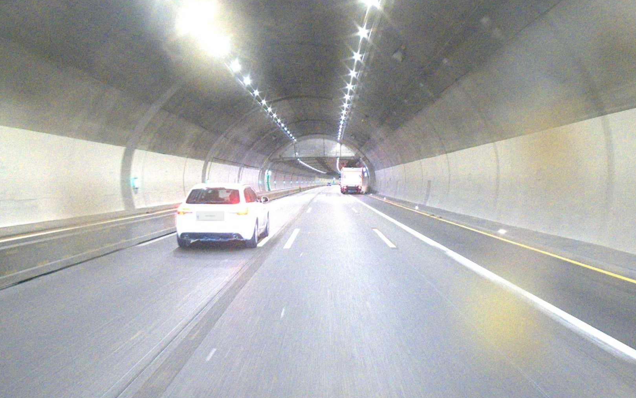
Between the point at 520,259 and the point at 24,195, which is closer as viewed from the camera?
the point at 520,259

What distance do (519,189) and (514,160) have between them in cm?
117

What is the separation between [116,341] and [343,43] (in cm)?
2557

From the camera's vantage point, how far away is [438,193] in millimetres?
38098

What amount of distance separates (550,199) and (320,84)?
1098 inches

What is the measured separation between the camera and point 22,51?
712 inches

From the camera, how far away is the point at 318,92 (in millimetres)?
48751

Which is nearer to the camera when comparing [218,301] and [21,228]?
[218,301]

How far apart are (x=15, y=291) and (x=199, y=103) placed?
29.7 m

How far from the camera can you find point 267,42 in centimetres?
3254

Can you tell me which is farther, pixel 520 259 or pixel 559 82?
pixel 559 82

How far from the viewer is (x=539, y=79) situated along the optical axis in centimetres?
1769

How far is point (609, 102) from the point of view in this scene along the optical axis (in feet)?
47.5

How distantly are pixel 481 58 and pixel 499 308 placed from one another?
1440 centimetres

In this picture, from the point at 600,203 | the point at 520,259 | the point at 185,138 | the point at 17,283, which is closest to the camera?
the point at 17,283

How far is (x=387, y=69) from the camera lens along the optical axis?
105 feet

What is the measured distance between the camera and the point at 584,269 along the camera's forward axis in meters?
11.4

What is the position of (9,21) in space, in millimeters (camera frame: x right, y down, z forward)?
(-7954, -4360, 16509)

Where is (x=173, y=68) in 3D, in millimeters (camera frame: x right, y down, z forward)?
(-6584, -5684, 29086)

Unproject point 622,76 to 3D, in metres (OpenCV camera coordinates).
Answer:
(6.61, -2.52, 13.49)

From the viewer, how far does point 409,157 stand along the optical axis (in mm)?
49887

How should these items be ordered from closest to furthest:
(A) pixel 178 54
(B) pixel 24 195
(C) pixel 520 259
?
(C) pixel 520 259 < (B) pixel 24 195 < (A) pixel 178 54

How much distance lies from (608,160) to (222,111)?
32396mm
